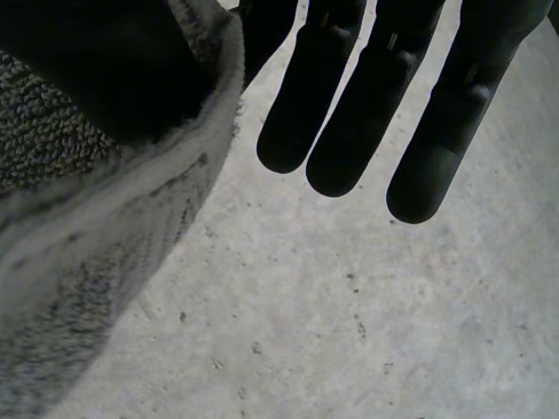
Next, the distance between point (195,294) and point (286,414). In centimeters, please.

20.2 centimeters

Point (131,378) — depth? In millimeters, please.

515 millimeters

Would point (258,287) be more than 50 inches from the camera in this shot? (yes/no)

no

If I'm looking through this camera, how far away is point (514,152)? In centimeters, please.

94.6 centimeters

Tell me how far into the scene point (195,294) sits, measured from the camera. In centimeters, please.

57.1 centimeters

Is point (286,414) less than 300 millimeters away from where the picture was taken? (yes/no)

no

